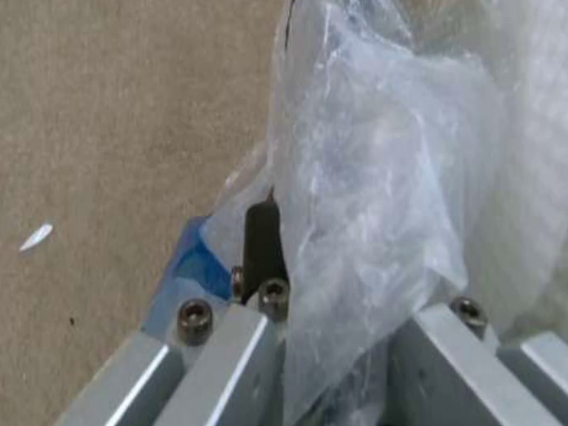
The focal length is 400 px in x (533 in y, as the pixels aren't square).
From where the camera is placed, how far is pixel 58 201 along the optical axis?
0.354 m

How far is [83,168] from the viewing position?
36.7cm

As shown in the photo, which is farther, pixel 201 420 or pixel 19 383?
pixel 19 383

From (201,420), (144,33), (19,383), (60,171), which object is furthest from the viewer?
(144,33)

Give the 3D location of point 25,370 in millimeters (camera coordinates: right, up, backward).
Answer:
(-214, -98, -319)

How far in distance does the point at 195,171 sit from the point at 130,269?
9.3 centimetres

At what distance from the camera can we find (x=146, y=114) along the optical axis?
39.6 centimetres

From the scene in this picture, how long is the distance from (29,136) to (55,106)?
33 mm

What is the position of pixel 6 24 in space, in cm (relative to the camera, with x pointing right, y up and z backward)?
(-29.4, 15.0, -39.9)

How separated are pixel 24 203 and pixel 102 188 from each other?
0.068 metres

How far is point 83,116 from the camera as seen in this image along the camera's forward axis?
0.382m

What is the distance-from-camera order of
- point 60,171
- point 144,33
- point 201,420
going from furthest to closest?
point 144,33, point 60,171, point 201,420

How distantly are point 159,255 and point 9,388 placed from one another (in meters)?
0.144

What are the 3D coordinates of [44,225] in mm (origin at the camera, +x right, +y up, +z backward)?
(-216, -9, -346)

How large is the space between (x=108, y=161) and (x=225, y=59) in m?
0.150

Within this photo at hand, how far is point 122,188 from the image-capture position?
37.0cm

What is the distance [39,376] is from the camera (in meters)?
0.319

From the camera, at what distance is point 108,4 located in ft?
1.395

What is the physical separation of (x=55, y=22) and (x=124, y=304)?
0.810 feet

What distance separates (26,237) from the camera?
34.2cm

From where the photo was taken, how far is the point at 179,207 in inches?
14.87

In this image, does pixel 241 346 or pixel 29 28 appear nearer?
pixel 241 346
